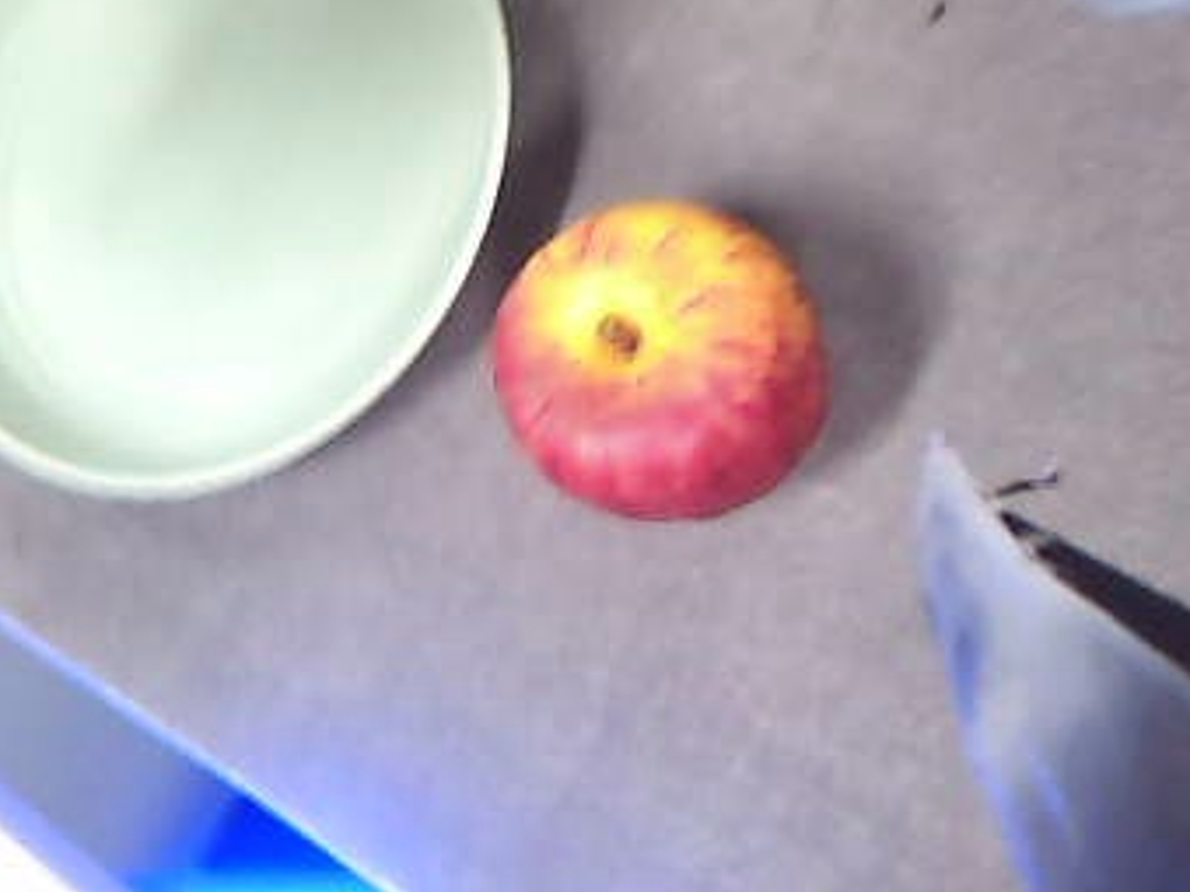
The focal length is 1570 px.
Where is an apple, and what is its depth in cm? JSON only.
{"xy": [659, 365], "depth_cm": 33.4}
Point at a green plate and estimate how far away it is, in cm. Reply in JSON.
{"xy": [201, 138], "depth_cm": 46.1}
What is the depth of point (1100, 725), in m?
0.104
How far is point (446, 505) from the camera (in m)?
0.408
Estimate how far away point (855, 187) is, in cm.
38.8
